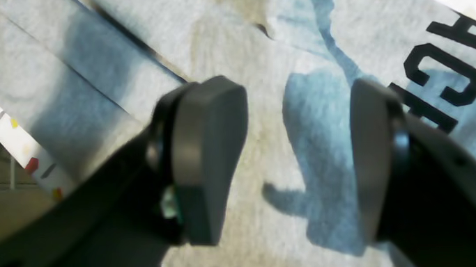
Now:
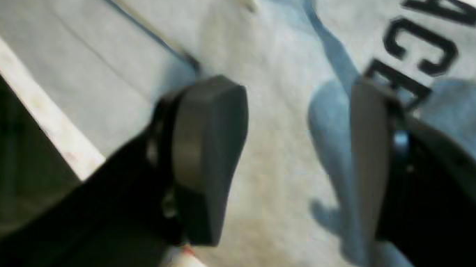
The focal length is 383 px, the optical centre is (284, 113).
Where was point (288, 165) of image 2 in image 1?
hidden
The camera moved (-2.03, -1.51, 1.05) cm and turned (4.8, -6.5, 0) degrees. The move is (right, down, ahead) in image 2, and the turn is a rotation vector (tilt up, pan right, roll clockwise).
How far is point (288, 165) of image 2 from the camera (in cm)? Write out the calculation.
Same point in image 1: hidden, so can't triangulate
Estimated depth ≈ 21.6 cm
